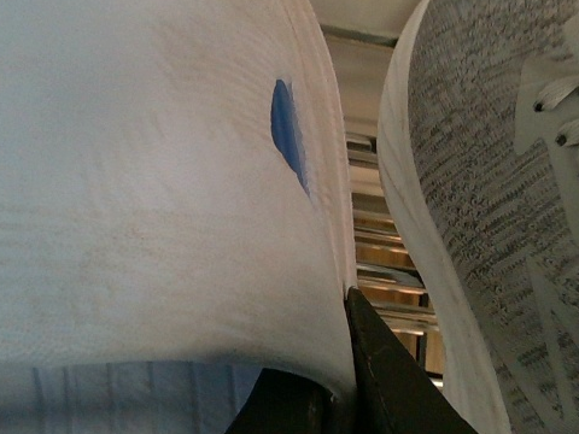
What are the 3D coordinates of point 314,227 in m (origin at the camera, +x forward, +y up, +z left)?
(0.080, -0.002, -0.004)

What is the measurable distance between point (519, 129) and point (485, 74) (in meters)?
0.03

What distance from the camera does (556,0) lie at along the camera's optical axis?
178 mm

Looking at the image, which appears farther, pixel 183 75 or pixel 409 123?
pixel 409 123

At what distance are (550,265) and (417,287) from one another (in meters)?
0.06

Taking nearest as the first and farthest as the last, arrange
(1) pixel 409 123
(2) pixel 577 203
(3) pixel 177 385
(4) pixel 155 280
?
(4) pixel 155 280 → (3) pixel 177 385 → (2) pixel 577 203 → (1) pixel 409 123

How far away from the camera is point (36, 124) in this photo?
0.210 feet

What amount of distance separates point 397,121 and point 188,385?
0.15m

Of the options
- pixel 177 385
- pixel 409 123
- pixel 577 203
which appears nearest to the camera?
pixel 177 385

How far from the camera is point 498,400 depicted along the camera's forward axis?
0.510 ft

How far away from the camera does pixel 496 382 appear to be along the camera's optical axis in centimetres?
15.7

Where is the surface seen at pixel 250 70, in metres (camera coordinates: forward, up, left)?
(0.081, 0.025, 0.007)

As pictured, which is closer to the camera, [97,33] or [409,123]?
[97,33]

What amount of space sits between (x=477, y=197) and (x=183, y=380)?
0.12 m

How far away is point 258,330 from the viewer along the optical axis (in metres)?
0.07

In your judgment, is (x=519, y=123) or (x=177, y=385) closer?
(x=177, y=385)

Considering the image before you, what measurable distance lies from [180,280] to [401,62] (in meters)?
0.18

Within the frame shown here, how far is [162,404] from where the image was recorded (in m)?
0.10

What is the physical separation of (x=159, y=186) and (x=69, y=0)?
0.03 meters

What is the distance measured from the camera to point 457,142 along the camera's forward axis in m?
0.18

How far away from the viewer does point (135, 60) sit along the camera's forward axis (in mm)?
69

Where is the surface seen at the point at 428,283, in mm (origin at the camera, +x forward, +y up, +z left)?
(188, -26, -54)

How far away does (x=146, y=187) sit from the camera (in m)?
0.06
